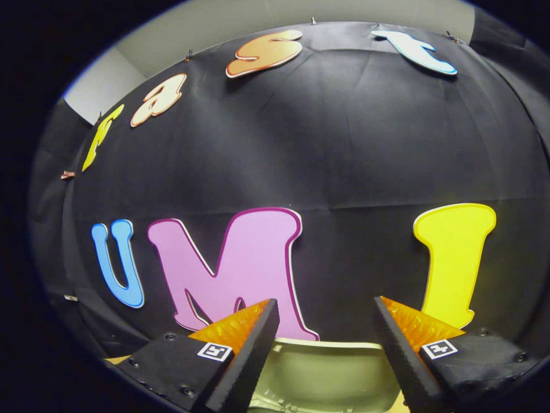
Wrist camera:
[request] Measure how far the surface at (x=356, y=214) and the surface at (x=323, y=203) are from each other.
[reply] 4.7 cm
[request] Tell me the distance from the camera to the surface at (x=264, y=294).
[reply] 28.2 cm
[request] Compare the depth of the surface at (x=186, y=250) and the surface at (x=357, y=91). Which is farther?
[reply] The surface at (x=186, y=250)
